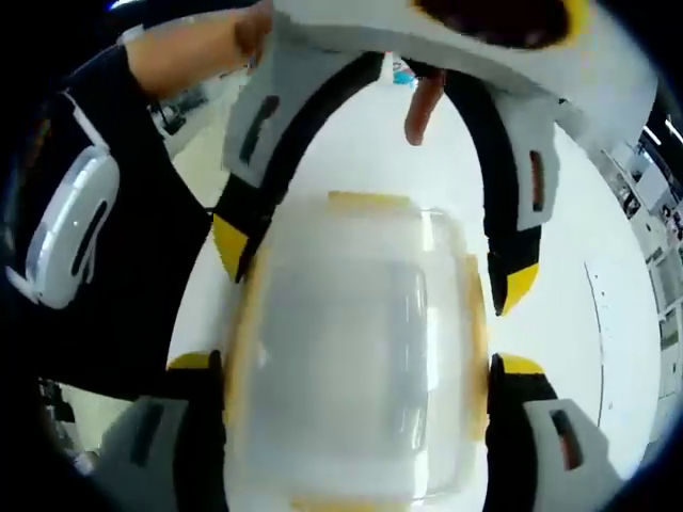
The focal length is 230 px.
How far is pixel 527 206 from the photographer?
0.075 m

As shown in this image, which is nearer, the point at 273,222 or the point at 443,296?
the point at 443,296

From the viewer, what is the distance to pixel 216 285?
210mm

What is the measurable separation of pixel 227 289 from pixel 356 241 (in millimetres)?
148

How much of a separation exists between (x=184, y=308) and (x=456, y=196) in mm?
370

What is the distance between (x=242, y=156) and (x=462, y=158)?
1.232 ft

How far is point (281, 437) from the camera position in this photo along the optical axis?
140mm

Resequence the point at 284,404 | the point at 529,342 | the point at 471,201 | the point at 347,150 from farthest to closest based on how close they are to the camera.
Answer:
the point at 347,150, the point at 471,201, the point at 529,342, the point at 284,404

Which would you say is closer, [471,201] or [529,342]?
[529,342]

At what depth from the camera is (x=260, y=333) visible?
18.8 centimetres

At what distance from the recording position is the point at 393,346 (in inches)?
7.30

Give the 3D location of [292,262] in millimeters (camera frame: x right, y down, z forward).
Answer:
(-62, 4, 226)

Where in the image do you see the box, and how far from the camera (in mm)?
(358,353), 182 mm

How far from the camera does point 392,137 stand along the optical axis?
1.166ft

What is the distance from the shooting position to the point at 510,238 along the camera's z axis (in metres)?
0.088

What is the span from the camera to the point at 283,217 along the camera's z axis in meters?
0.257

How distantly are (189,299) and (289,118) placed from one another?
0.229 meters

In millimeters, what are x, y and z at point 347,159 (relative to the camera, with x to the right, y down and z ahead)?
(-9, -150, 315)
